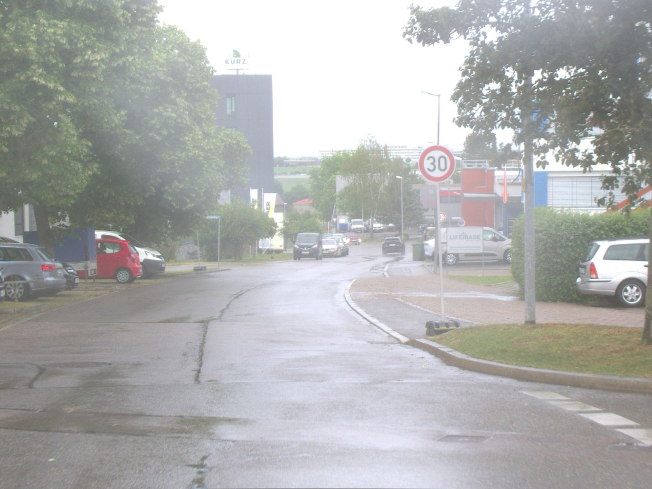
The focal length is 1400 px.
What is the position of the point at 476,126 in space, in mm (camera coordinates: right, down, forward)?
(1956, -1527, 18212)

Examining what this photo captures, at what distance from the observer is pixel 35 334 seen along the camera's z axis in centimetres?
2294

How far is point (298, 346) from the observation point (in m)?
19.9

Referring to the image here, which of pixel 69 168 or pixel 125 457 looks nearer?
pixel 125 457

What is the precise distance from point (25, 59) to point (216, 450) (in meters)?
18.7

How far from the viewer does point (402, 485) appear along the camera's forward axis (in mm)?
8126

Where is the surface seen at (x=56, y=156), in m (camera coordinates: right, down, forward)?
(-5.23, -1.69, 27.00)

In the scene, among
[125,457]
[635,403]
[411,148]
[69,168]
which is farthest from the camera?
[69,168]

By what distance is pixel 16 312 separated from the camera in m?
28.5

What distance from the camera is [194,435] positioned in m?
10.5

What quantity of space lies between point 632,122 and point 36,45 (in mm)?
14093

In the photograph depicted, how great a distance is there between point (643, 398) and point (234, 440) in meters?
4.60

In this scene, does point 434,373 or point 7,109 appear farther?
point 7,109

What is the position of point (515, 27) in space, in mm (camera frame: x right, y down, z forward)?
(2122, -2416, 15653)

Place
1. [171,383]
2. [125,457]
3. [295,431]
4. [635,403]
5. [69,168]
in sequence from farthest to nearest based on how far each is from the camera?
[69,168]
[171,383]
[635,403]
[295,431]
[125,457]

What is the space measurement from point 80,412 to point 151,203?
1341 inches

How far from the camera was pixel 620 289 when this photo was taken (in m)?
30.2

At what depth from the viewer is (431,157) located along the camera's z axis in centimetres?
2204

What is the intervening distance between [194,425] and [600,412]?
350cm

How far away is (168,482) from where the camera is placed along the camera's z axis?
326 inches

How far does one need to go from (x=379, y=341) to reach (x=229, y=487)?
13.5m

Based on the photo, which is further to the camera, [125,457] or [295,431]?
[295,431]

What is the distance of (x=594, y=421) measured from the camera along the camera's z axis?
11104mm
